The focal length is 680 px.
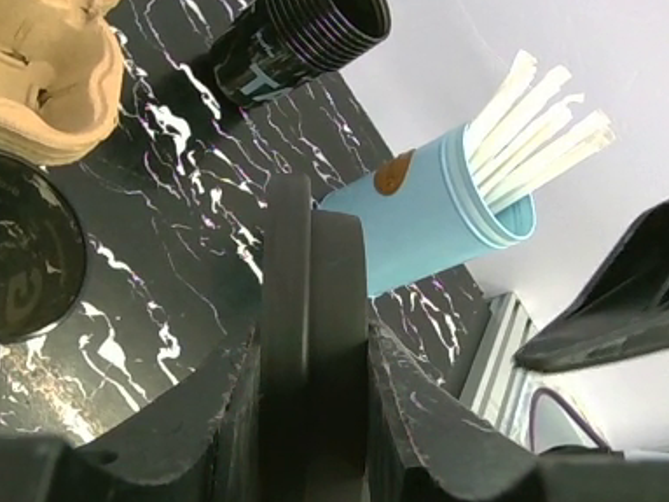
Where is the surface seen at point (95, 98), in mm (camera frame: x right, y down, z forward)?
(-136, -86, 384)

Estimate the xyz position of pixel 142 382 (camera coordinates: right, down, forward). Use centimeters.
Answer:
(-12.0, 8.2, 42.3)

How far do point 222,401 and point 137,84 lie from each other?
455 millimetres

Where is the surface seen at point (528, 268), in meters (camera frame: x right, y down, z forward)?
(0.237, 0.021, 0.834)

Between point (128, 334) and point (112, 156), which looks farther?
point (112, 156)

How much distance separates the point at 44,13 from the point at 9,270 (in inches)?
5.88

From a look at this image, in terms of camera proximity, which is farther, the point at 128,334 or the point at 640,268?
the point at 128,334

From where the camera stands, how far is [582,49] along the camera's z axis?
26.61 inches

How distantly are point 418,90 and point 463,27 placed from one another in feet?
0.28

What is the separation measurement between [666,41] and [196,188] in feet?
1.52

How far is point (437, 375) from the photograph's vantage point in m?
0.67

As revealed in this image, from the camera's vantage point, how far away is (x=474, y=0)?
690 millimetres

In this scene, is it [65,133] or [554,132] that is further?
[554,132]

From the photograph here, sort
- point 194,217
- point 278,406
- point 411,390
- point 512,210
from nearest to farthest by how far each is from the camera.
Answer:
point 411,390
point 278,406
point 194,217
point 512,210

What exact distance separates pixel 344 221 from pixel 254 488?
70mm

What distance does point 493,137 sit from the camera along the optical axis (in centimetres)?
55.3

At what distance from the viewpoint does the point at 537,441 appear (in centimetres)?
76.7

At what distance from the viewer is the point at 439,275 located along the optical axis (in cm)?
73.9

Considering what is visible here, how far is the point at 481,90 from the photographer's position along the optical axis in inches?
28.95

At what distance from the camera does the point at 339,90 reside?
0.72 metres

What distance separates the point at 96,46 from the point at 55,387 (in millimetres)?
199

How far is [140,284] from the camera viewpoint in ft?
1.46

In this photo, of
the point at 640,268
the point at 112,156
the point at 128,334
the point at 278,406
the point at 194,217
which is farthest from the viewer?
the point at 194,217
